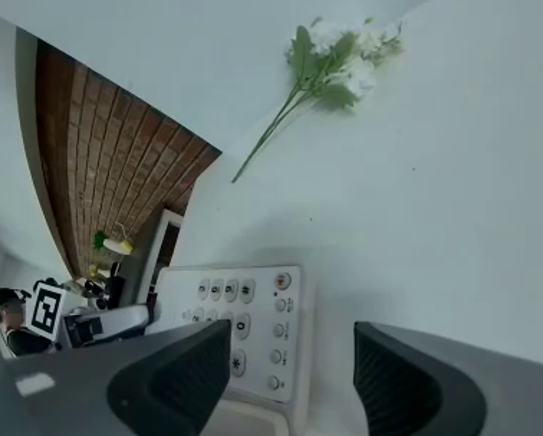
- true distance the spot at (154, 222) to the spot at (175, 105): 87.1cm
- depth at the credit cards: no credit cards visible
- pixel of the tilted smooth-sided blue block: not in the image
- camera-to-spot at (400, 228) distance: 14.3cm
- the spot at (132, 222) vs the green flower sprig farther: the spot at (132, 222)
